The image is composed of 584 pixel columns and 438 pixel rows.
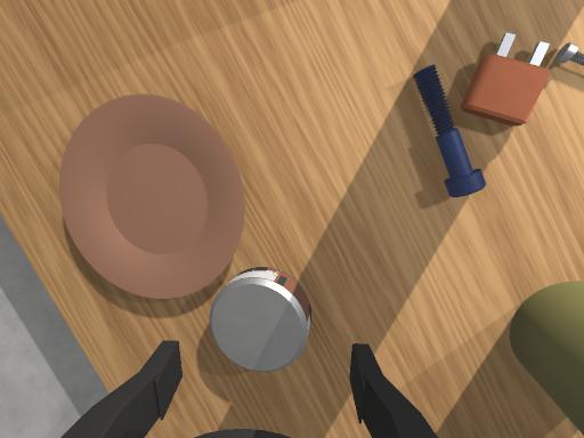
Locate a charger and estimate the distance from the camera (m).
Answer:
(507, 84), 0.203 m

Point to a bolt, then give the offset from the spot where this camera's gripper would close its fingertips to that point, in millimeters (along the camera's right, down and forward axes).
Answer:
(448, 137), offset (124, -132, 51)

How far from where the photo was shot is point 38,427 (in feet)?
1.64

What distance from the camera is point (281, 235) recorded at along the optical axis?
26.7 cm

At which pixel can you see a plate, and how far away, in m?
(152, 196), 0.279 m

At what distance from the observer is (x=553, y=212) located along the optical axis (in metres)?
0.23

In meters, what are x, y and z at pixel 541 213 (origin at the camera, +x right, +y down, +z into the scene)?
(0.187, -0.004, 0.227)

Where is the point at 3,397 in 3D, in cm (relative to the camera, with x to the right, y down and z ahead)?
(-45.7, 28.3, 48.0)

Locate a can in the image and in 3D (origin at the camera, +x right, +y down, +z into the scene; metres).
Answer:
(261, 319), at (-0.025, 0.082, 0.246)

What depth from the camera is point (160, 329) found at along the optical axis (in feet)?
1.01

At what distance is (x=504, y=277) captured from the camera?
0.786ft

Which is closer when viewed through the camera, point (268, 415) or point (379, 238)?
point (379, 238)

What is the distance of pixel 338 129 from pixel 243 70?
0.302 ft

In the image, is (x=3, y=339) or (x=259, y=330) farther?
(x=3, y=339)

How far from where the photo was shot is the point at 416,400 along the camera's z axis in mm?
271

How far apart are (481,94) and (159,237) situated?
11.26 inches

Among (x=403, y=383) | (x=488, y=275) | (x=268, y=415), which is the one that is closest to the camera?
(x=488, y=275)

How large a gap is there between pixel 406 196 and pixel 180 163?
0.20 m

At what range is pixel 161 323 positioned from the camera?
306 millimetres

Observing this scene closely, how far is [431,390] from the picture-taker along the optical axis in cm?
26.7

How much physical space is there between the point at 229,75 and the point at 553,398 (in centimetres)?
33.2
